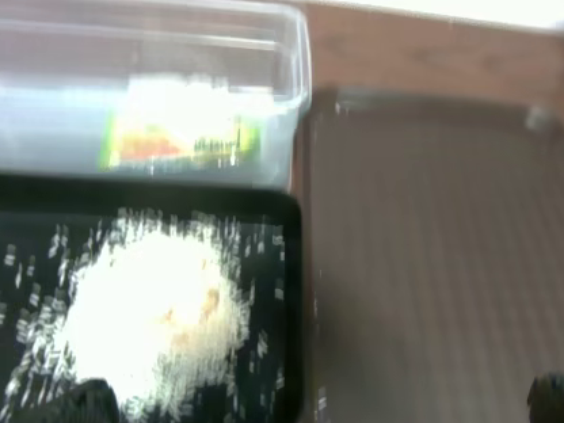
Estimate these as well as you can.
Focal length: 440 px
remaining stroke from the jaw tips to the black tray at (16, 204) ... 24.8 cm
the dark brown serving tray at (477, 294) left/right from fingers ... Right 12.9 cm
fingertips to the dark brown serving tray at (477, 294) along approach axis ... 23.5 cm
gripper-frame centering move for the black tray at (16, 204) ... Left 23.7 cm, down 5.0 cm
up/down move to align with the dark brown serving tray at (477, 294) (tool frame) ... Down 12.4 cm
